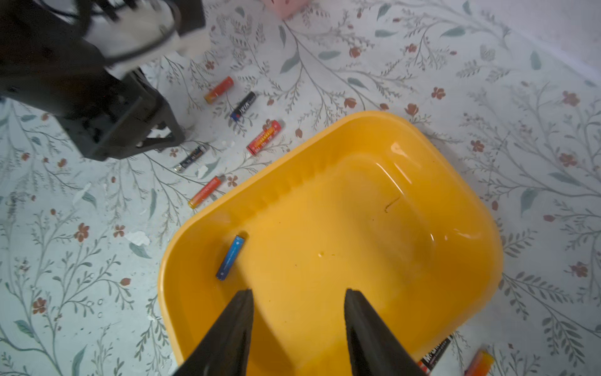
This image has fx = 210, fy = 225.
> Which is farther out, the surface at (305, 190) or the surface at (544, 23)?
The surface at (544, 23)
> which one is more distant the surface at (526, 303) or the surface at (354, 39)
The surface at (354, 39)
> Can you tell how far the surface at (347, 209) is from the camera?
9.1in
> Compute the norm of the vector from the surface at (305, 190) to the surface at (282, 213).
1.4in
